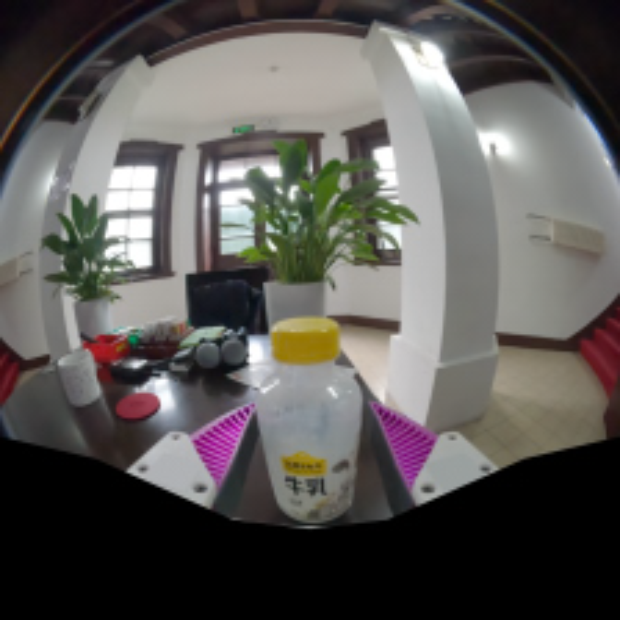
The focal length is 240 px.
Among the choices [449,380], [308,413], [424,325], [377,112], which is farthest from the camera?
[377,112]

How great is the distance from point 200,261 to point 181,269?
0.354 meters

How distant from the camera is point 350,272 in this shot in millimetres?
3444

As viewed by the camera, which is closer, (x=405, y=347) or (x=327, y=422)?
(x=327, y=422)

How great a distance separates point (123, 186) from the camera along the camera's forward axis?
2.326m

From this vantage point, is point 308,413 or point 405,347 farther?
point 405,347

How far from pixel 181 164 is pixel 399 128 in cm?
332.3

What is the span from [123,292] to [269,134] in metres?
3.066

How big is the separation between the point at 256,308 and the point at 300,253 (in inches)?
20.18

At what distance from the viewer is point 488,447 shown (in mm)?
820

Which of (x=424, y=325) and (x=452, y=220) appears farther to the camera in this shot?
(x=424, y=325)

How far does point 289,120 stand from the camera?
2.858m

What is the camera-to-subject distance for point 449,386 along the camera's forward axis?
39.90 inches

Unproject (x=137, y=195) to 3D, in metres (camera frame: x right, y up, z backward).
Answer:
(-2.610, 1.713, -2.600)

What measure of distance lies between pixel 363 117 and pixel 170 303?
405.4cm

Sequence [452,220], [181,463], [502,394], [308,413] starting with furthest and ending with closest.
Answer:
[502,394] > [452,220] > [308,413] > [181,463]

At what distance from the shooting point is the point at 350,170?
53.4cm

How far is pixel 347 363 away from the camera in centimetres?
47.0

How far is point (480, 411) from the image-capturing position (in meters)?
1.084

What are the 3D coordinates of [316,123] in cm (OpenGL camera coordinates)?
(9.5, 286.3, -290.6)

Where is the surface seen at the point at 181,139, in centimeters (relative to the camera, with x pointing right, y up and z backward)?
(-207.7, 271.8, -270.9)

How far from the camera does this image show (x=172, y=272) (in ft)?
10.207

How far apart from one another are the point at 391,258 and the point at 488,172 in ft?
7.138
